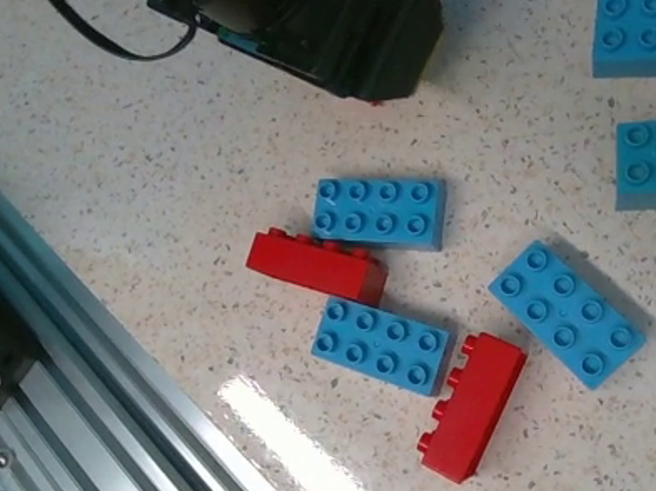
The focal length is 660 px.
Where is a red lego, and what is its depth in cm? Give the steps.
Pixel: (466, 416)
Edge pixels: (439, 472), (500, 340)
Span in the image = sqrt((500 - 439)**2 + (472 - 340)**2) = 145 px
True span ~ 6.2 cm
Depth = focal length * true span / span in the image = 660 * 6.2 / 145 = 28.2 cm
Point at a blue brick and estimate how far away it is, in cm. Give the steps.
Pixel: (593, 339)
Edge pixels: (515, 261), (619, 365)
Span in the image = sqrt((619 - 515)**2 + (365 - 261)**2) = 147 px
True span ~ 6.2 cm
Depth = focal length * true span / span in the image = 660 * 6.2 / 147 = 27.8 cm
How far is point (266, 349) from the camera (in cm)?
35.4
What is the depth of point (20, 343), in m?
0.407
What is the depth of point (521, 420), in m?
0.300
